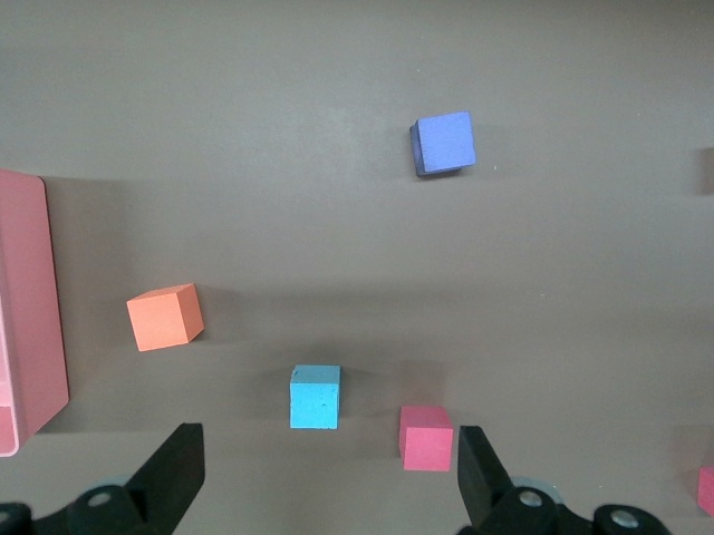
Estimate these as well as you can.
- pixel <312, 91> depth estimate (inches): 20
- pixel <223, 312> camera depth (inches): 22
- more distant of pixel <105, 513> / pixel <659, 340>: pixel <659, 340>
- pixel <105, 513> to pixel <659, 340> dist (inches): 27
- pixel <544, 49> z distance from camera (inches): 20
- camera depth of pixel <617, 78> (inches): 21
